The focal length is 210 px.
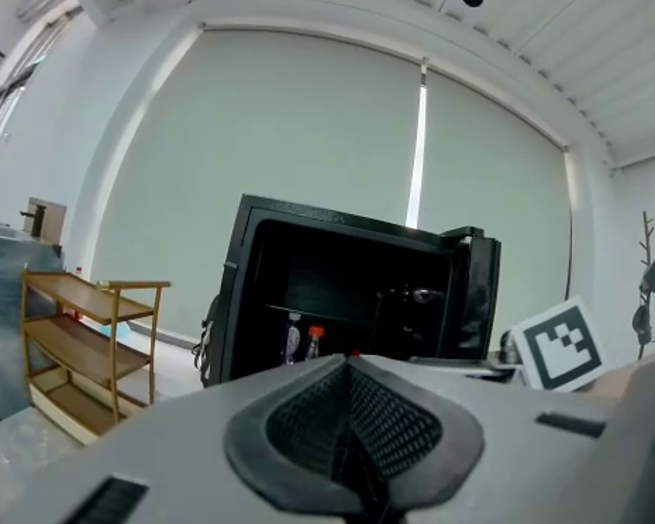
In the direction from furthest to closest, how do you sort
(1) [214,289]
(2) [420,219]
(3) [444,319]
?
(2) [420,219] > (1) [214,289] > (3) [444,319]

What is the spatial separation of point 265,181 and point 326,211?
876 millimetres

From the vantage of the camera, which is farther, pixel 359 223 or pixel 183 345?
pixel 183 345

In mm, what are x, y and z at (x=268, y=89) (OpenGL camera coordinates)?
(-388, 1062, -1078)

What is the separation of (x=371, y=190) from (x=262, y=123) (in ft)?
2.417

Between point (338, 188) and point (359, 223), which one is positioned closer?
point (359, 223)

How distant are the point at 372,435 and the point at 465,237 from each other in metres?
0.312

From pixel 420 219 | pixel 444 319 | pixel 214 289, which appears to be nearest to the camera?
pixel 444 319

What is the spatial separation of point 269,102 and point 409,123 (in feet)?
2.908

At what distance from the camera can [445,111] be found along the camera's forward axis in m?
1.201

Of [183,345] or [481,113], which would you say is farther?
[481,113]

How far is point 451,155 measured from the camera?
118.0 cm

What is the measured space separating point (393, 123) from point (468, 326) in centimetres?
132.8

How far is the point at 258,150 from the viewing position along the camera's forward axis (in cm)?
105.5

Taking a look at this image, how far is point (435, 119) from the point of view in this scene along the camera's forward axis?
1186 millimetres

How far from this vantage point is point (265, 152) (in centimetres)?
105.9

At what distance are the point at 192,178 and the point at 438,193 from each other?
4.668ft

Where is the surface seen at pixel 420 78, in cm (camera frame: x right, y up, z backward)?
(67.9, 140.4, -120.1)

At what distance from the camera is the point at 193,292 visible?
0.992m

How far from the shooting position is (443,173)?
3.822 ft

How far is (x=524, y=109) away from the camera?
1233 mm

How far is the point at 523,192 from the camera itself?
1.245 metres

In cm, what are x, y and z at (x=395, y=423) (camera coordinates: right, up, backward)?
(2.6, -6.7, -7.3)
